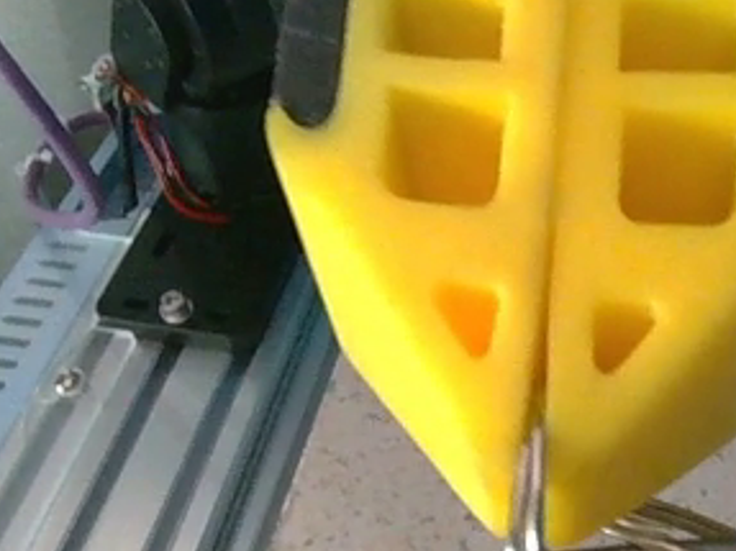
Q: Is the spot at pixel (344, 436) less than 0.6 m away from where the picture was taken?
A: yep
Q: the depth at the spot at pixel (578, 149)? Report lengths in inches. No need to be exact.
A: roughly 3 in
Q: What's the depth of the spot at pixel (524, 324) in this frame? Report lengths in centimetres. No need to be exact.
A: roughly 8 cm
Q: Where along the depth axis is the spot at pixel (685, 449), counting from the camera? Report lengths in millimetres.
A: roughly 87 mm
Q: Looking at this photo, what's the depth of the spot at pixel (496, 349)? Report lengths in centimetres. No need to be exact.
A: roughly 8 cm
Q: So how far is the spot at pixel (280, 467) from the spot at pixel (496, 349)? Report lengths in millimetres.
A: roughly 318 mm
